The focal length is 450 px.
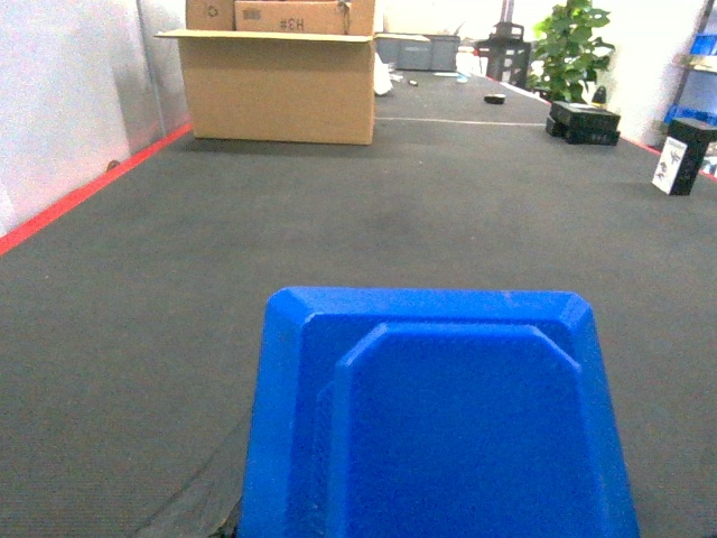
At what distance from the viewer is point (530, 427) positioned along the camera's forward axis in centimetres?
6.6

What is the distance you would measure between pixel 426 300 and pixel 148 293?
0.539m

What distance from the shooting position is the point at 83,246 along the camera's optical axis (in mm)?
641

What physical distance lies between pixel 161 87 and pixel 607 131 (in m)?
1.218

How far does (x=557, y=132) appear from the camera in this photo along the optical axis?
4.434ft

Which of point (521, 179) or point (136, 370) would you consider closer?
point (136, 370)

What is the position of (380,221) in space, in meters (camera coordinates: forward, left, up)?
(0.746, -0.019, 0.097)

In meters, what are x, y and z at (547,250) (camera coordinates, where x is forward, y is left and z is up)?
(0.672, -0.265, 0.044)

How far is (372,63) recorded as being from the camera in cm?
106.5

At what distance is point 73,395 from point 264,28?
3.181ft

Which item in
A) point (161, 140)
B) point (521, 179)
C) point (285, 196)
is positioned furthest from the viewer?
point (161, 140)

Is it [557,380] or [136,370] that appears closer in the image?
[557,380]

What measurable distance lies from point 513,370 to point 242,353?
412mm

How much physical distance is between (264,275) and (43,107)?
54.1 centimetres

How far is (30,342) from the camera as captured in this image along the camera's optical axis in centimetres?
45.0

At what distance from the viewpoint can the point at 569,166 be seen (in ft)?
3.523

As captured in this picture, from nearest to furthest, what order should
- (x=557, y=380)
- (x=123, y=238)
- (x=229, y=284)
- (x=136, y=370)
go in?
(x=557, y=380)
(x=136, y=370)
(x=229, y=284)
(x=123, y=238)

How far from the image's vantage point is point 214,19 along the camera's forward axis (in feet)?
3.521

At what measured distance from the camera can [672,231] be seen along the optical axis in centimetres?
75.4

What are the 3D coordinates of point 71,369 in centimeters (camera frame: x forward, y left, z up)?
(41.9, 27.6, -8.3)

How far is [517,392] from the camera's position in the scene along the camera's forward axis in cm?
6.6

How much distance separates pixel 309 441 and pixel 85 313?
0.525 meters
